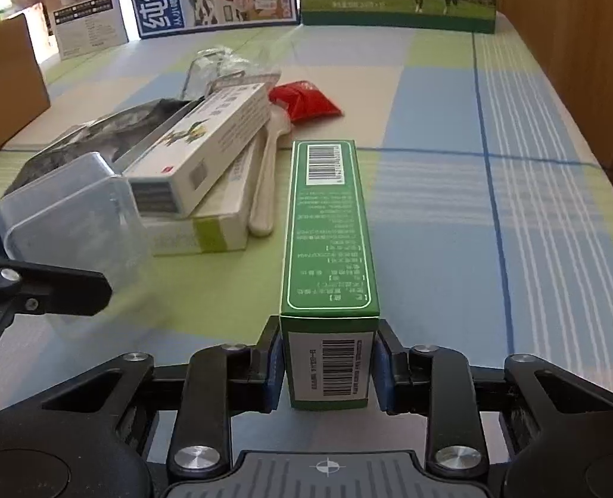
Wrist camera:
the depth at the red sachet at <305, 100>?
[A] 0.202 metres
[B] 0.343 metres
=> B
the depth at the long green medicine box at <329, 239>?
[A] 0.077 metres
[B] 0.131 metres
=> B
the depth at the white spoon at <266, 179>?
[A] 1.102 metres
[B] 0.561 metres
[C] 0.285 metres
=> C
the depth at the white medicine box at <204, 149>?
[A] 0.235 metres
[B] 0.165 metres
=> A
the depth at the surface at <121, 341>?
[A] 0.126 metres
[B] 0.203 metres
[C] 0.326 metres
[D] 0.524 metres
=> B
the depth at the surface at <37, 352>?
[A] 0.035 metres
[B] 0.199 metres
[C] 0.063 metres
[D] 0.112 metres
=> B
